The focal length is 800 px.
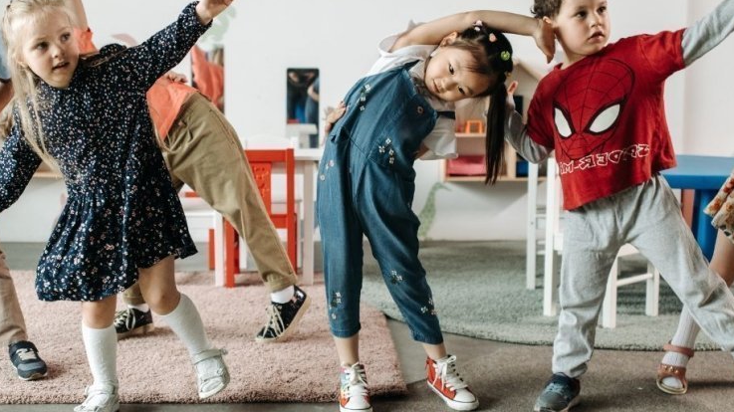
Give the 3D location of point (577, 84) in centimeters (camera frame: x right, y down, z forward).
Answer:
(46, -27, 180)

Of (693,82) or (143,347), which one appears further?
(693,82)

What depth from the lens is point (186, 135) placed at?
2382mm

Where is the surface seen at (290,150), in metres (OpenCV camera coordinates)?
(-0.30, -0.22, 3.15)

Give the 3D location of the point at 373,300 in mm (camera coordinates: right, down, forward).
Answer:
(23, 338, 2916)

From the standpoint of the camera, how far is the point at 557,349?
76.0 inches

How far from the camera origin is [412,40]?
5.74 feet

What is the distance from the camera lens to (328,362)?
2.15 meters

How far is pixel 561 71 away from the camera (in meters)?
1.85

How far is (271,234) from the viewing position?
2443mm

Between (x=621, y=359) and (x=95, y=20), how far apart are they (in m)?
3.09

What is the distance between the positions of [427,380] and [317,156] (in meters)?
1.55

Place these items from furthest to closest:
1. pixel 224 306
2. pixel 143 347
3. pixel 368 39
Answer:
1. pixel 368 39
2. pixel 224 306
3. pixel 143 347

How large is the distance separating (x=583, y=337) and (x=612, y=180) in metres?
0.38

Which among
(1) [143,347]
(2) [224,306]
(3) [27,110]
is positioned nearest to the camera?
(3) [27,110]

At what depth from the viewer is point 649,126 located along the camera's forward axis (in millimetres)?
1794

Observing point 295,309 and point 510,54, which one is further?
point 295,309

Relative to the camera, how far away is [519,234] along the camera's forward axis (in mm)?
4431

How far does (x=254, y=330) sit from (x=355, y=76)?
6.74 feet

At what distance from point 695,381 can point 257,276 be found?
5.88ft

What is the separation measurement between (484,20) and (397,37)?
194 millimetres

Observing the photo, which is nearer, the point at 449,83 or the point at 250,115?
the point at 449,83

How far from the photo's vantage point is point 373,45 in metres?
4.24
